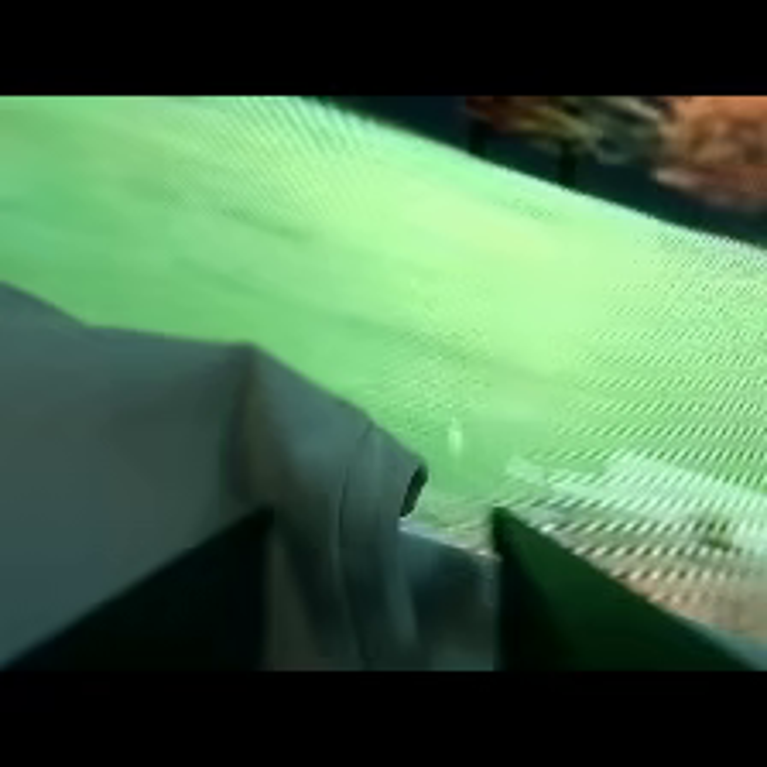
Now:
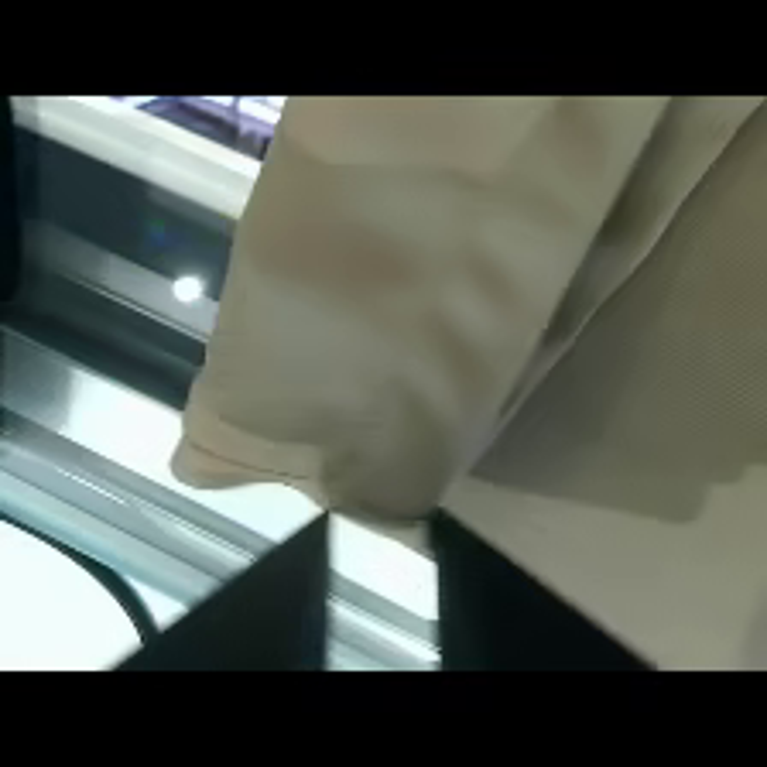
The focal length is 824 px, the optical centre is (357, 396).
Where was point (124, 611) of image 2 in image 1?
out of view
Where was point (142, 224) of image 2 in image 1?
out of view
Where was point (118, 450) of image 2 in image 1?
out of view
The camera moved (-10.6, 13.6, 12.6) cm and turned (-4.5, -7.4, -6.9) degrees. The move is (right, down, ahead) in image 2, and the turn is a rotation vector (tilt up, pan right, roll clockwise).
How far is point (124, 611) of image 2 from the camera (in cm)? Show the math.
Match in image 1: out of view, so can't triangulate
Depth by eye ≈ 25.0 cm
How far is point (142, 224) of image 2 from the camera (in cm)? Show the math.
Match in image 1: out of view, so can't triangulate
Depth by eye ≈ 19.2 cm
